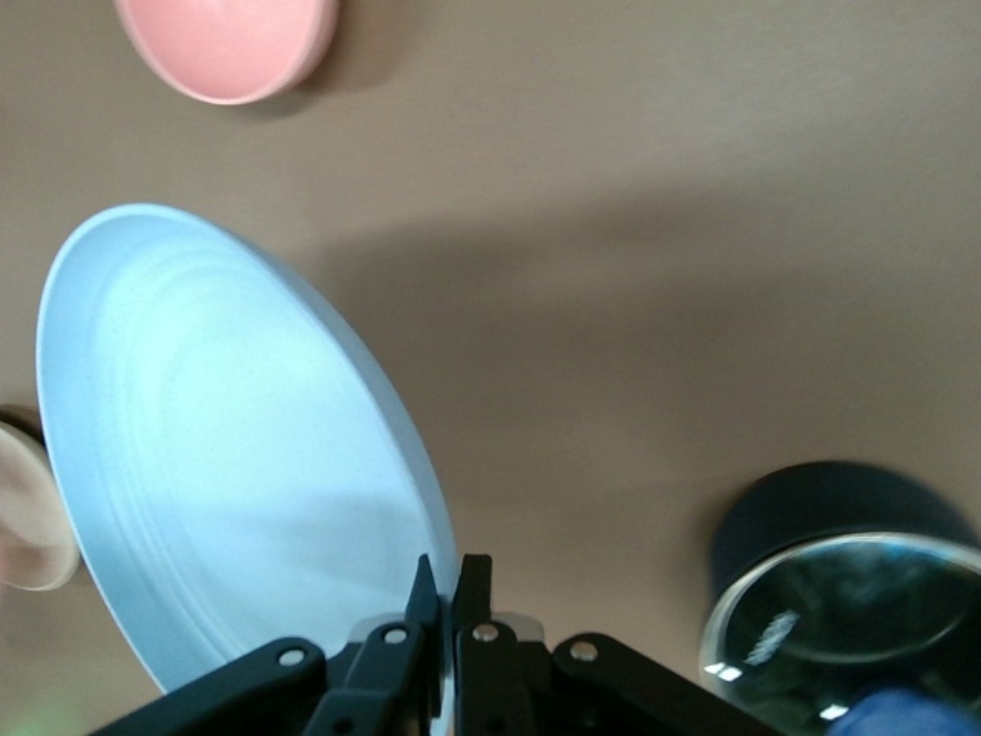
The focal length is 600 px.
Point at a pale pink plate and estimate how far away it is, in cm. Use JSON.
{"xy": [226, 52], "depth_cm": 37.9}
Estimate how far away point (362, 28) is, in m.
0.36
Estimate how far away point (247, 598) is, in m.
0.23
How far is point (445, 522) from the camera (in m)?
0.15
